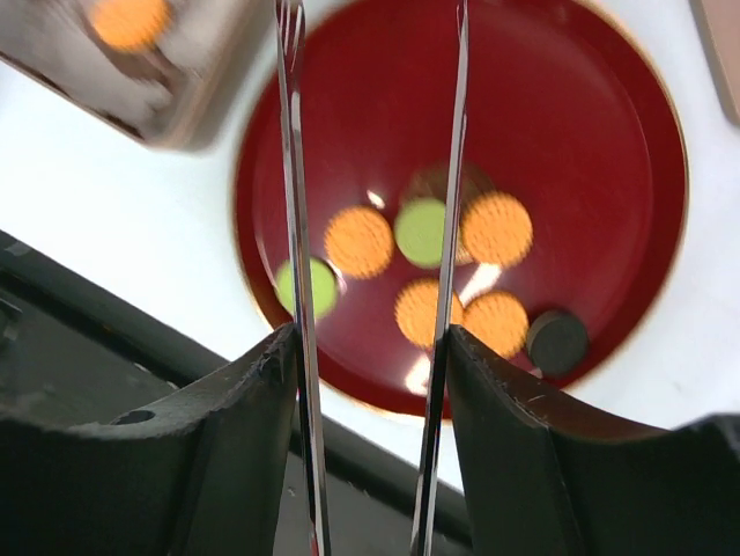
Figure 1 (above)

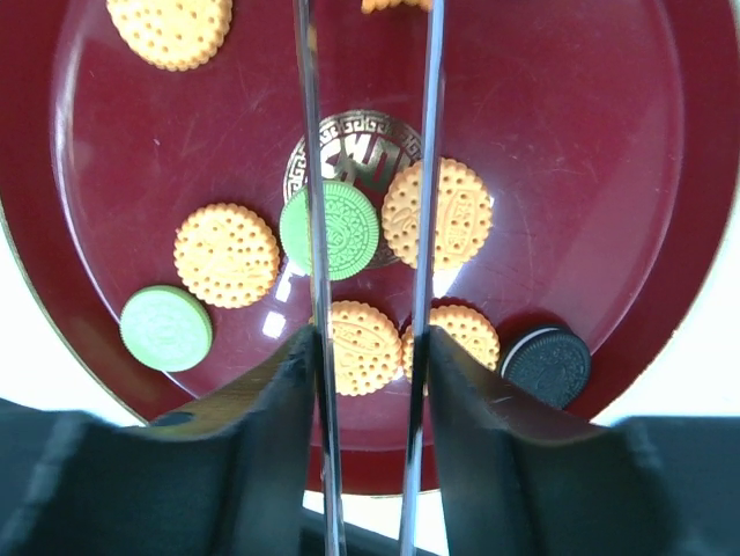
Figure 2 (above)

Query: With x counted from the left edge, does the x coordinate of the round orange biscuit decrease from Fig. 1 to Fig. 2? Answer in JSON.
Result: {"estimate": "yes"}
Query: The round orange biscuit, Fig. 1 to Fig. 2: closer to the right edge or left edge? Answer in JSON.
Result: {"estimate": "left edge"}
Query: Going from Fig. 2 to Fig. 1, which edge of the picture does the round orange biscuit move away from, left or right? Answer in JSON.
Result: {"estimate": "left"}
